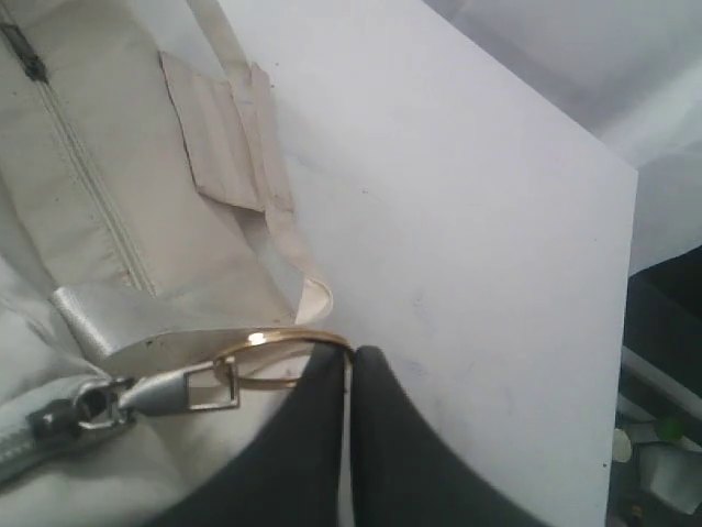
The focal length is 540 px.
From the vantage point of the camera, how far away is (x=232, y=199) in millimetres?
320

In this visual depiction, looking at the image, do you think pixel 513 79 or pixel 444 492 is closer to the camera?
pixel 444 492

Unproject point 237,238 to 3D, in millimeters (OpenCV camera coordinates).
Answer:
(-64, -14, 305)

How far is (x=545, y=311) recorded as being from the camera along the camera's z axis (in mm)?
446

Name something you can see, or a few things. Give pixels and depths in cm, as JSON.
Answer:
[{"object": "white table", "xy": [460, 220], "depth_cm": 44.1}]

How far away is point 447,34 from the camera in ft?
1.715

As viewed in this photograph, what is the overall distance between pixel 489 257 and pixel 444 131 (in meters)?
0.119

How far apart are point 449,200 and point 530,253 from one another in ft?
0.280

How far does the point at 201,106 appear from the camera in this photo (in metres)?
0.331

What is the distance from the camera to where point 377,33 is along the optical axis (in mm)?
477

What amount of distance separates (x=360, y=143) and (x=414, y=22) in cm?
16.6

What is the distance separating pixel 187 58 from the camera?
0.368 m

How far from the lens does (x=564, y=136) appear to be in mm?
547

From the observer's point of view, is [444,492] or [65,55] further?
[65,55]

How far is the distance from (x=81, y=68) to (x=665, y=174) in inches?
22.84

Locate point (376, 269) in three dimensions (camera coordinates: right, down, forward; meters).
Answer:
(0.018, 0.004, 0.386)

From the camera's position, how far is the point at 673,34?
1.707 feet

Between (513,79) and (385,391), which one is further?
(513,79)
